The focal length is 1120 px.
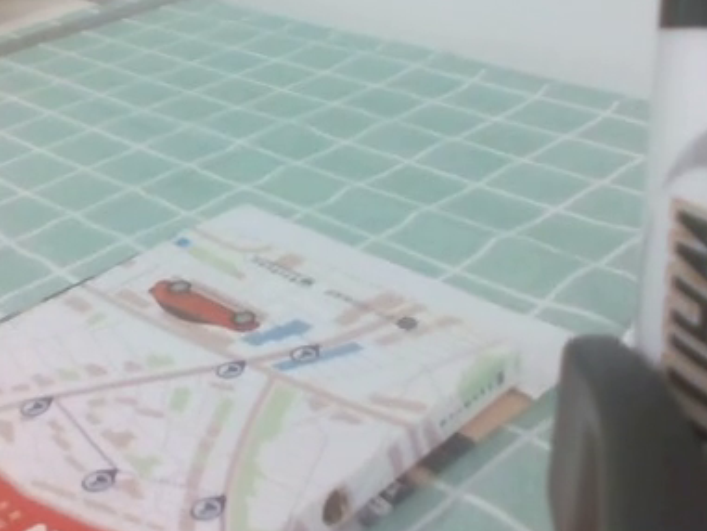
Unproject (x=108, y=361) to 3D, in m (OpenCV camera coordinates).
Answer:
(-0.088, 0.035, 0.402)

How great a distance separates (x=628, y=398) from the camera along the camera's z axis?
9.7cm

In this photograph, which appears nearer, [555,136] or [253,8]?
[555,136]

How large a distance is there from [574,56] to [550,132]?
9.1cm

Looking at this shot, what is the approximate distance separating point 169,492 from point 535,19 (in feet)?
1.489

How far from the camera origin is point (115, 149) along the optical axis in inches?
24.47

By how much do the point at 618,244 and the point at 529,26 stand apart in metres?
0.239

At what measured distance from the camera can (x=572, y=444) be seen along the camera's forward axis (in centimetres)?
10.4

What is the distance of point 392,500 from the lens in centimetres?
35.9

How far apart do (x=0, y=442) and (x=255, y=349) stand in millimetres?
96

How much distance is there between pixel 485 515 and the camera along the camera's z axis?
0.356 metres

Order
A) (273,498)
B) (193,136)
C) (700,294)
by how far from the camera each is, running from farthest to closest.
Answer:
(193,136), (273,498), (700,294)

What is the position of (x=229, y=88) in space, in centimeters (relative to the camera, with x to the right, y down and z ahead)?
(-7.9, -11.4, 71.1)

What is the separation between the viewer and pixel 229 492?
33.7 cm

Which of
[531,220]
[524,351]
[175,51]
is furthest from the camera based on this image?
[175,51]

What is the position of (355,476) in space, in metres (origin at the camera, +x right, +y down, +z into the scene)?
(0.000, 0.064, 0.348)

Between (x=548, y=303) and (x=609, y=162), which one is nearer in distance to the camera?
(x=548, y=303)

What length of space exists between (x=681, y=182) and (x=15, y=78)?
0.706m

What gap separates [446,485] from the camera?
36.6cm

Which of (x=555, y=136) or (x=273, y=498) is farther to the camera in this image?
(x=555, y=136)

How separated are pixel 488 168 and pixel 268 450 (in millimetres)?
269

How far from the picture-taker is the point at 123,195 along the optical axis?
0.565 metres

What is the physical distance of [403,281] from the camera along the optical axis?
1.556 feet
